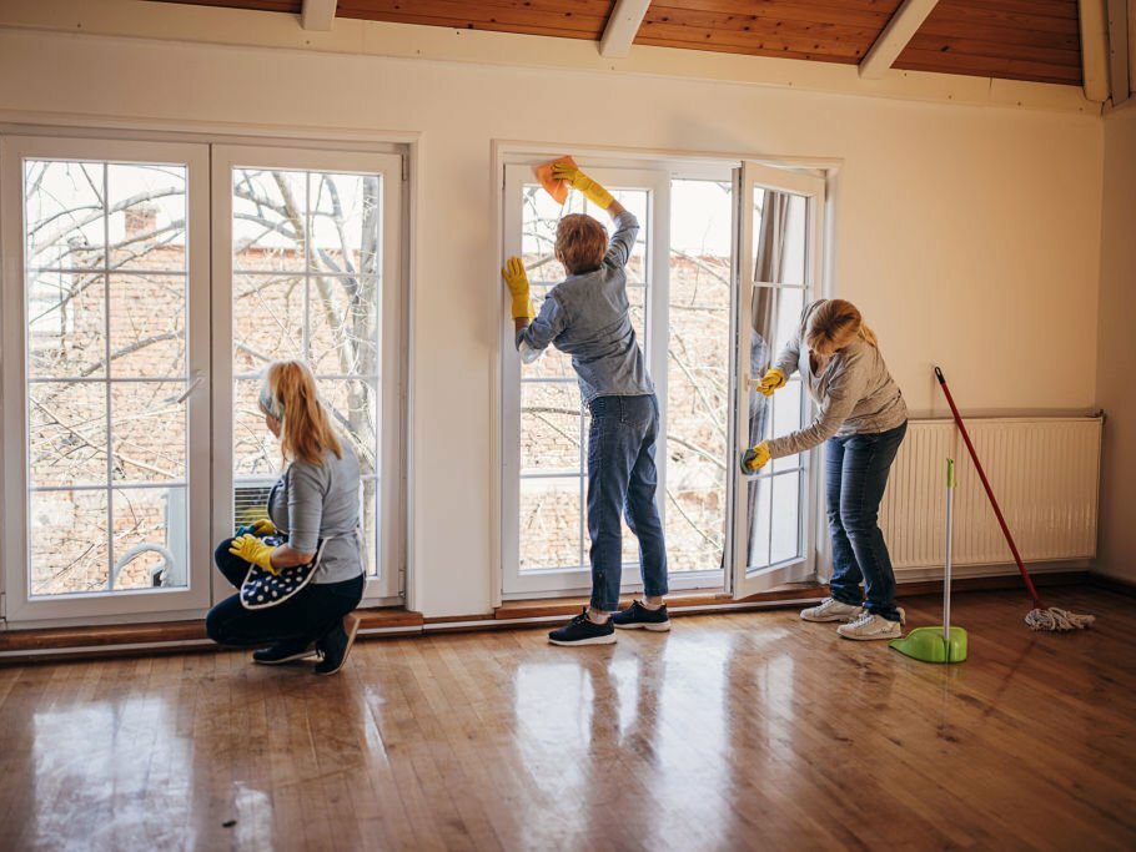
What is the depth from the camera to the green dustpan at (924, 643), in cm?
387.3
